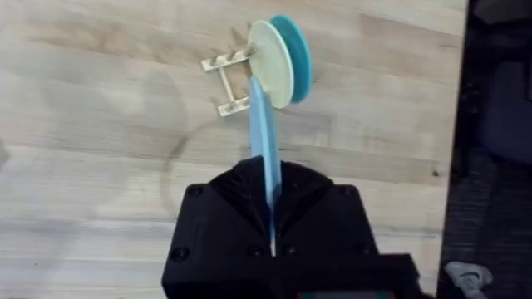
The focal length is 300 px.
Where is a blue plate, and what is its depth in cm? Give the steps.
Pixel: (281, 22)
Edges: (284, 16), (305, 97)
Size in the image = sqrt((305 - 284)**2 + (97 - 16)**2) = 84 px
Physical size ~ 10.2 cm
Distance from the camera = focal length * physical size / size in the image = 300 * 10.2 / 84 = 36.4 cm
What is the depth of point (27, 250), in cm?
39.5
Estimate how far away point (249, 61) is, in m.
0.445
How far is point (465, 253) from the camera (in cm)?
171.2
